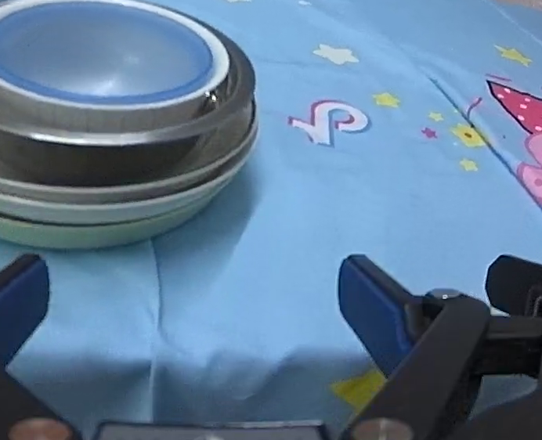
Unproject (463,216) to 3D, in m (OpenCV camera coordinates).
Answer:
(0.108, 0.001, 0.317)

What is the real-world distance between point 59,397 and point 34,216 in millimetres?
67

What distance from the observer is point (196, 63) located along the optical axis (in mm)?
258

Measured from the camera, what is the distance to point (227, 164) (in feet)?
0.790

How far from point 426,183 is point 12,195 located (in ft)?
0.759

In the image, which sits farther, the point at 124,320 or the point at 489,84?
the point at 489,84

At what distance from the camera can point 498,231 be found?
312mm

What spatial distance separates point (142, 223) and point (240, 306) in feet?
0.167

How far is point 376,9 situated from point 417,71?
15.8cm

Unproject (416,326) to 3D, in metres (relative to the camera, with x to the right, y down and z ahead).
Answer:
(0.028, 0.021, 0.110)

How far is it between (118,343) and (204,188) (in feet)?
0.229

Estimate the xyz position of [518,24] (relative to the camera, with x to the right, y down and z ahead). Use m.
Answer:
(0.337, -0.247, 0.701)

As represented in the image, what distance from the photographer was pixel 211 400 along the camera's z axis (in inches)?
8.18

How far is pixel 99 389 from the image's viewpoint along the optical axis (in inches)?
7.72

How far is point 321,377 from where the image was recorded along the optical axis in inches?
8.65

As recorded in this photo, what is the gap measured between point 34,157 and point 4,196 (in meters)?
0.018

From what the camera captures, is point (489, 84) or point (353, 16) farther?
point (353, 16)

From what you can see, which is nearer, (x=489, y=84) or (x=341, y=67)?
(x=341, y=67)

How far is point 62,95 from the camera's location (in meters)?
0.200

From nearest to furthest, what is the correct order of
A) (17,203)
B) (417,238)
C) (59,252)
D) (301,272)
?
1. (17,203)
2. (59,252)
3. (301,272)
4. (417,238)

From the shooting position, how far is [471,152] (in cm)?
38.1

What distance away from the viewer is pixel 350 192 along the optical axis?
1.022ft

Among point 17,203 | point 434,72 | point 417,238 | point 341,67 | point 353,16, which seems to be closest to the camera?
point 17,203
